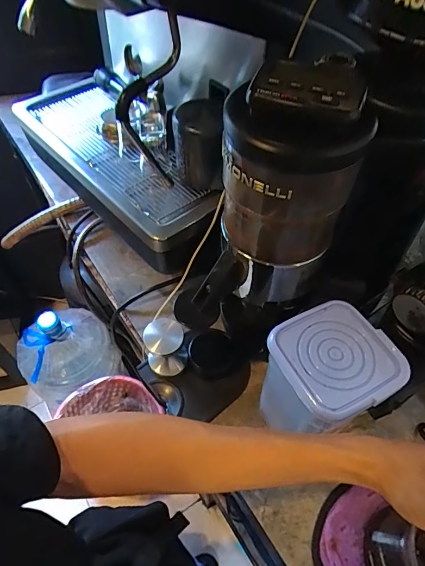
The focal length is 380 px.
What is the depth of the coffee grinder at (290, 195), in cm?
38.0
